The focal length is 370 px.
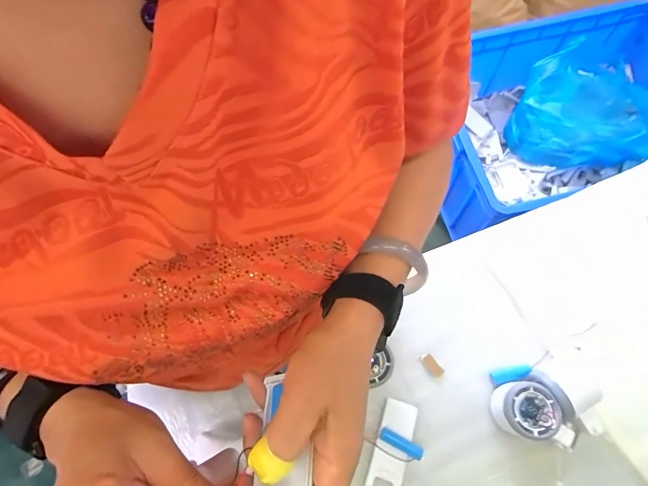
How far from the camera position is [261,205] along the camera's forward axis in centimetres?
19.6

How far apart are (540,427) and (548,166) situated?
1.834 feet

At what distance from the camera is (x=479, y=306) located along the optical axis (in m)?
0.493

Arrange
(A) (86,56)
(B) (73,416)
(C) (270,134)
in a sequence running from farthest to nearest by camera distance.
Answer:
(B) (73,416)
(C) (270,134)
(A) (86,56)

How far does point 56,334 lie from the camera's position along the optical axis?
20.1 cm

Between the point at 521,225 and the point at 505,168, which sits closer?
the point at 521,225

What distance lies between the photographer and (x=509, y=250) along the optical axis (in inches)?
20.78

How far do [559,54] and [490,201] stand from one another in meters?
0.349

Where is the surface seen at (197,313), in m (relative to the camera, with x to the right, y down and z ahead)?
(-0.080, 0.044, 0.231)

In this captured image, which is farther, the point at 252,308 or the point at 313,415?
the point at 252,308

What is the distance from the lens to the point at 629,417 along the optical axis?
43.6 centimetres

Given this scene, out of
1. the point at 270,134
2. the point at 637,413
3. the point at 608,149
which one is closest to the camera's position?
the point at 270,134

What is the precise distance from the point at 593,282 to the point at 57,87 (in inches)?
23.81

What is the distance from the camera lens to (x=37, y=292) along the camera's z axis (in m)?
0.170

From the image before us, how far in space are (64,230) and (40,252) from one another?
0.015 m

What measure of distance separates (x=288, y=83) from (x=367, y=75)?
5.0 centimetres

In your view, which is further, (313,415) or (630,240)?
(630,240)

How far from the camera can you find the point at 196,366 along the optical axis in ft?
0.907

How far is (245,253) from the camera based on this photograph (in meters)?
0.212

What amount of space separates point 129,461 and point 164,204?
0.144 meters

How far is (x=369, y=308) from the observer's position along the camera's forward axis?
24.0 centimetres

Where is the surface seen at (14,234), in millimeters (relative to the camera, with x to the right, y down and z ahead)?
(-135, -4, 160)

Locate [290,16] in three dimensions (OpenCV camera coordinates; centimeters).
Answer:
(-1.3, -8.7, 14.1)
